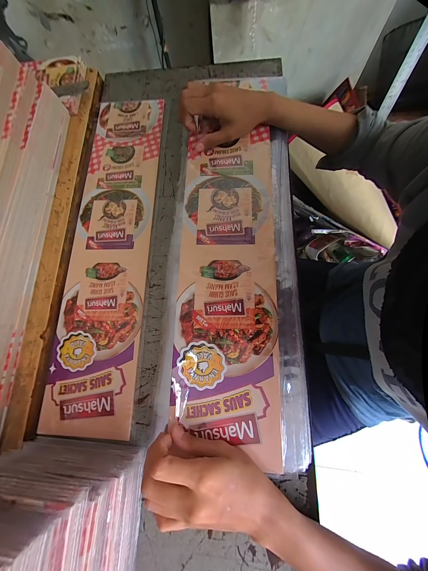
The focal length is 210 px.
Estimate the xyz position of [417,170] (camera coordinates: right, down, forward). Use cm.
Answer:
(25.4, -14.4, 26.7)

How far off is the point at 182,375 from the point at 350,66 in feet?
3.389

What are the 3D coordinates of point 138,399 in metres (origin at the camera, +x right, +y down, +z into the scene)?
(-0.099, 0.149, 0.280)

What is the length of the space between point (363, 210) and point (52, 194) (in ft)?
2.763

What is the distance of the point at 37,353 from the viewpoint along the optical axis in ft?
0.977

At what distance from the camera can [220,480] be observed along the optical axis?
0.188 metres

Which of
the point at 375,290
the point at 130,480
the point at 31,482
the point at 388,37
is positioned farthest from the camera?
the point at 388,37

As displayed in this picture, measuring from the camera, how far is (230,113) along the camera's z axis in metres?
0.288

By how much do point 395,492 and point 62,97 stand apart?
1.601 m

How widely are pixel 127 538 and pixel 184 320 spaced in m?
0.219

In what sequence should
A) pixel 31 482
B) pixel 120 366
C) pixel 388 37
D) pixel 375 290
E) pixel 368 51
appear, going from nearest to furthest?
1. pixel 31 482
2. pixel 120 366
3. pixel 375 290
4. pixel 388 37
5. pixel 368 51

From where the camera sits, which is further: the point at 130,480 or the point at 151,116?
the point at 151,116

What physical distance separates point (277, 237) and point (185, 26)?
2.964 ft

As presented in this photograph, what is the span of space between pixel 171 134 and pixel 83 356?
1.267 ft

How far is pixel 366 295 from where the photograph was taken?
13.93 inches

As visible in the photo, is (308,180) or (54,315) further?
(308,180)

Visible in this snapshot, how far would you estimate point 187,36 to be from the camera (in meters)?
0.746

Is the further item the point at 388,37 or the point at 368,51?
the point at 368,51

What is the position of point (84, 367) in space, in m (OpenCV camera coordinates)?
(-0.178, 0.112, 0.293)

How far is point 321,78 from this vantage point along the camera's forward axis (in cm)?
68.7

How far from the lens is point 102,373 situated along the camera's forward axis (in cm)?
28.9

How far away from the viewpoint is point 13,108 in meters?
0.298

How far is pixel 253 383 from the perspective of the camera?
244 mm
